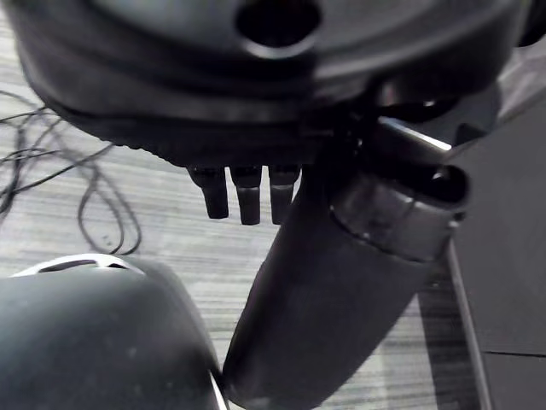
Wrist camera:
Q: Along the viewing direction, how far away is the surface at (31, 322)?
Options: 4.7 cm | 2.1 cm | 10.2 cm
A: 10.2 cm
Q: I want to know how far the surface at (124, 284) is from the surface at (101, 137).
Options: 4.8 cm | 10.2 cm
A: 10.2 cm
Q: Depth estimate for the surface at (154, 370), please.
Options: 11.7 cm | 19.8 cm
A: 11.7 cm
